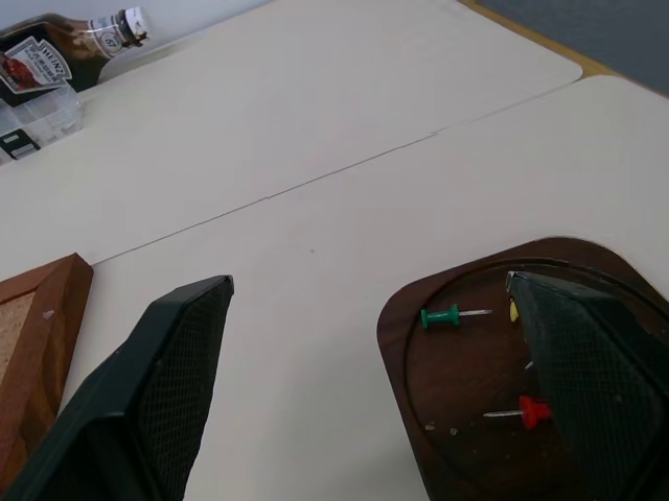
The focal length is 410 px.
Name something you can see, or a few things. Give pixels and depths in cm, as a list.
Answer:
- tray [419, 416]: 14.3 cm

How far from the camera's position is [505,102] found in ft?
0.856

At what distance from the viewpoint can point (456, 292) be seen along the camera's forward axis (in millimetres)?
172

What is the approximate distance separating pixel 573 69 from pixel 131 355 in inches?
12.41

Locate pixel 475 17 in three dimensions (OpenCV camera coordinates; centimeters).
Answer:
(13.1, -21.0, 36.4)

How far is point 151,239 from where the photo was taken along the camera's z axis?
25.7 cm

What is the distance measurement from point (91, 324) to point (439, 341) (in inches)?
7.06

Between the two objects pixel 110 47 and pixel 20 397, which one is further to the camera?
pixel 110 47

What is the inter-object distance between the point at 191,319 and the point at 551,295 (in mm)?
72

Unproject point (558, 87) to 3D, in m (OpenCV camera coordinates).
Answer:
(0.146, -0.104, 0.258)

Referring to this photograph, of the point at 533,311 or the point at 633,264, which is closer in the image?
the point at 533,311

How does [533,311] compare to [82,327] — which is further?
[82,327]

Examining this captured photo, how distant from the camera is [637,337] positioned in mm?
67

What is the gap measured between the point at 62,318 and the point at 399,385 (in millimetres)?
176

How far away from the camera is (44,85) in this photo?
48.7cm

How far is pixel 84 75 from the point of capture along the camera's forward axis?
0.513 m

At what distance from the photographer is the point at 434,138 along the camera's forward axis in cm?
25.4

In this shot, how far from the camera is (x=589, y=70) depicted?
0.266 meters
